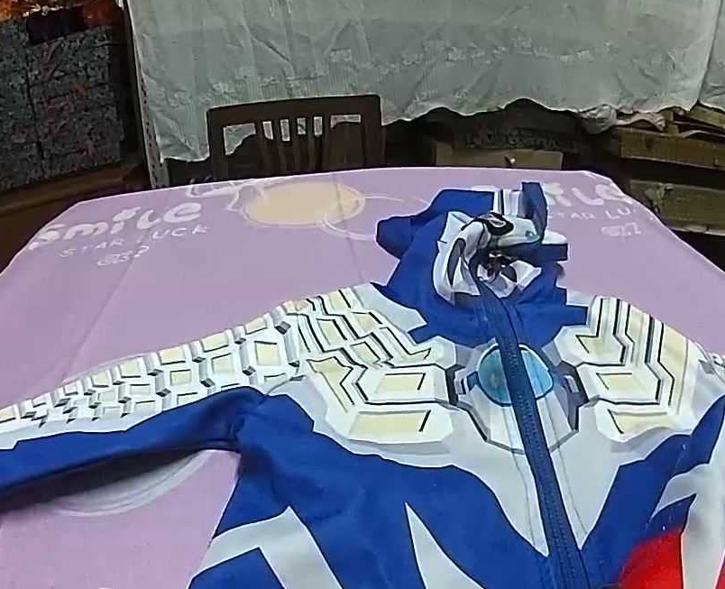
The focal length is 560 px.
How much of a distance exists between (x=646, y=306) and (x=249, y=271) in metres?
0.383

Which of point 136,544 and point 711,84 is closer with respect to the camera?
point 136,544

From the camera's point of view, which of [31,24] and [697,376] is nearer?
[697,376]

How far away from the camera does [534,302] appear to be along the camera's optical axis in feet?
1.323

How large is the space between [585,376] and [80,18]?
5.436 feet

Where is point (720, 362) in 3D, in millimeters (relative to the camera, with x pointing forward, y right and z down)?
(400, 303, 39)

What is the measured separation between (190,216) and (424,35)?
0.824 m

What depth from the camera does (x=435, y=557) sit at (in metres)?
0.229

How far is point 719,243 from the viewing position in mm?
1549

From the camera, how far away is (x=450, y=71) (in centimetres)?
128.1

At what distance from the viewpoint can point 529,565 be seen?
0.739 ft

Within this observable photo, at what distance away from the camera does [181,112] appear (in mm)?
1227

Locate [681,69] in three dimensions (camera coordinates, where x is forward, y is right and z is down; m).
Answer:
(1.269, 0.847, -0.678)

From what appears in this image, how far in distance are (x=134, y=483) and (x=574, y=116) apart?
1417 millimetres

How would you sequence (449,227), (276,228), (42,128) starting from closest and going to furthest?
(449,227) < (276,228) < (42,128)

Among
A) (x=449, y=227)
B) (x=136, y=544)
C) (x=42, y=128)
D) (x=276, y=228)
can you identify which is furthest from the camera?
(x=42, y=128)

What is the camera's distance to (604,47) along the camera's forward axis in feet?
4.147

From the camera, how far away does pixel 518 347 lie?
1.216 feet

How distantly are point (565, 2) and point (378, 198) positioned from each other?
36.81 inches

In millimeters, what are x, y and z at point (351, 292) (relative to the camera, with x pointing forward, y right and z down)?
(456, -9, -2)

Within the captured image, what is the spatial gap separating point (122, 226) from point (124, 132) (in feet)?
2.831

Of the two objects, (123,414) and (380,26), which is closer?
(123,414)

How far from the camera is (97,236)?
0.672 metres
